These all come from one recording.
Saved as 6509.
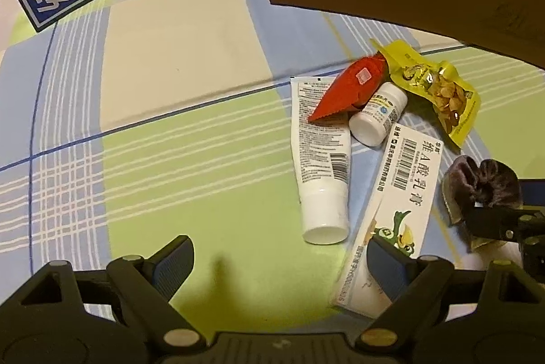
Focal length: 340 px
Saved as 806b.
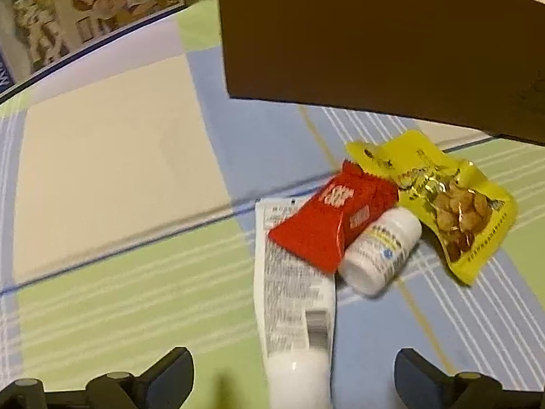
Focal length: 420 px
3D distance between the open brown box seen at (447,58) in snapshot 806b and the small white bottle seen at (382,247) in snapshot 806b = 140 mm
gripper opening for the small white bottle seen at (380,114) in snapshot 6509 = 23 mm
